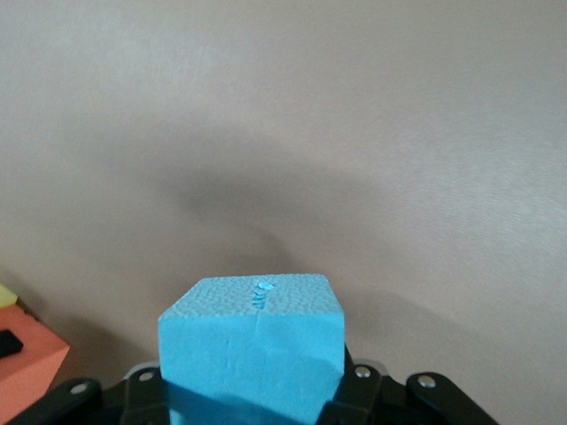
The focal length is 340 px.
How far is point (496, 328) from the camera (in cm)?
20.4
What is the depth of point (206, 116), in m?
0.235
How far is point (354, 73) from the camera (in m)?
0.210
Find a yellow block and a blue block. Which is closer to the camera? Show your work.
Yellow block: at (9, 298), depth ≈ 28.1 cm
Blue block: at (252, 344), depth ≈ 10.1 cm
Compare the depths: 10.1 < 28.1
Answer: blue block
